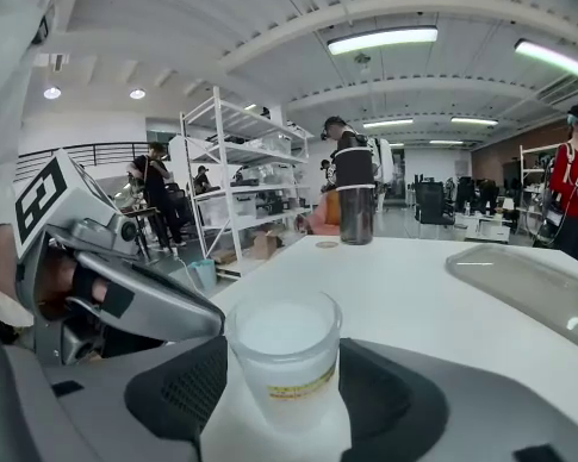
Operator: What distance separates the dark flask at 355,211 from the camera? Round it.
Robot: approx. 0.4 m
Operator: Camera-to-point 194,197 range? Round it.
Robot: approx. 1.9 m
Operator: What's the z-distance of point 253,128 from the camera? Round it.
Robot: approx. 2.3 m
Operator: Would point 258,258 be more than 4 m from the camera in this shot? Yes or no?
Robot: no
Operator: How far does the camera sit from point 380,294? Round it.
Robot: approx. 0.2 m
